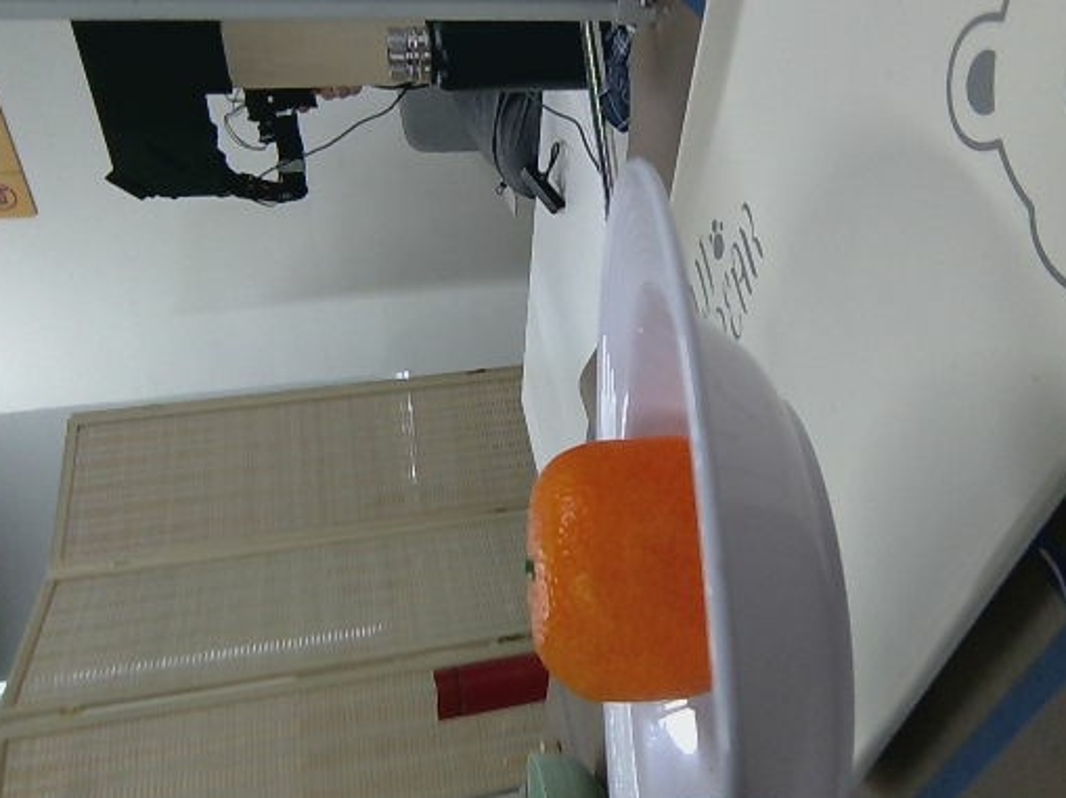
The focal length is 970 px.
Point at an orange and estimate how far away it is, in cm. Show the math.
Location: (612, 528)
Endpoints: (604, 443), (623, 700)
Span in pixels = √((623 - 604)² + (700 - 443)²) = 258 px
Actual span ≈ 5.3 cm
Distance from the camera = focal length · actual span / span in pixels = 970 · 5.3 / 258 = 19.9 cm
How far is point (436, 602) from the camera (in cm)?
207.0
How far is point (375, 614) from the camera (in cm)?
203.5
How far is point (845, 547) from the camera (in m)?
0.361
